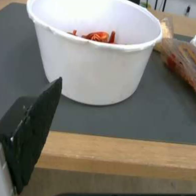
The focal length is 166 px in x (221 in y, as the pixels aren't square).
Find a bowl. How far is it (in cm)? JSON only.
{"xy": [92, 48], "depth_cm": 21.0}
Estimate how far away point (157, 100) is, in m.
0.314
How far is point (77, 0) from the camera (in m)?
0.371
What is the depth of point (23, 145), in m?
0.076
